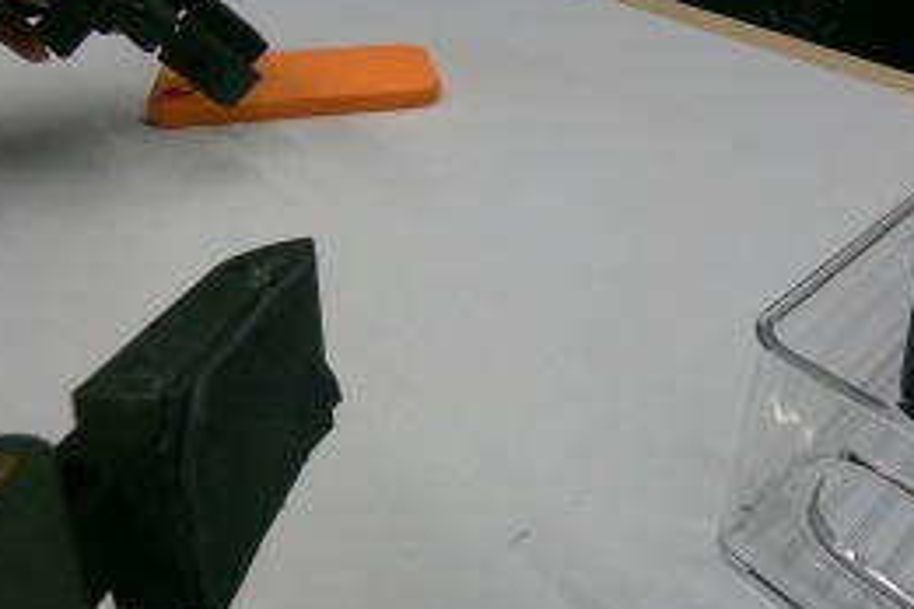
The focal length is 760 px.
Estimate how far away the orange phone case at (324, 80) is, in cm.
39.9
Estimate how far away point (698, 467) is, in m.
0.218
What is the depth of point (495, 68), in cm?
47.4
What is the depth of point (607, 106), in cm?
43.2
